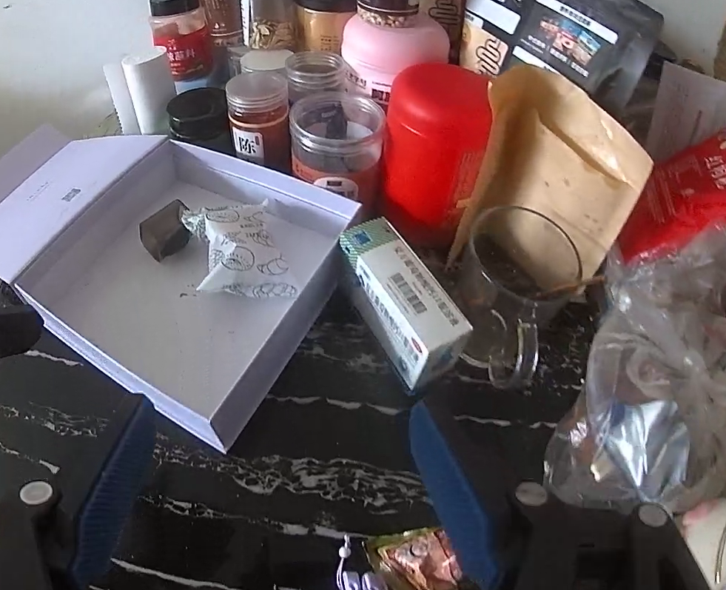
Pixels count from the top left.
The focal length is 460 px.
> Ranking the spot at pixel x=326, y=526 and the white printed packet at x=243, y=257 by distance from the camera, which comes out farther?
the white printed packet at x=243, y=257
> Give a pixel on a plastic bag, and its distance along the optical axis in inches.
x=663, y=383, 8.9 inches
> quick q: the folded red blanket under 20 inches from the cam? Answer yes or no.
The camera can't see the folded red blanket from here.
> If you stretched a string from the spot at pixel x=513, y=109 straight to the red canister at x=437, y=138, how long would it be?
2.6 inches
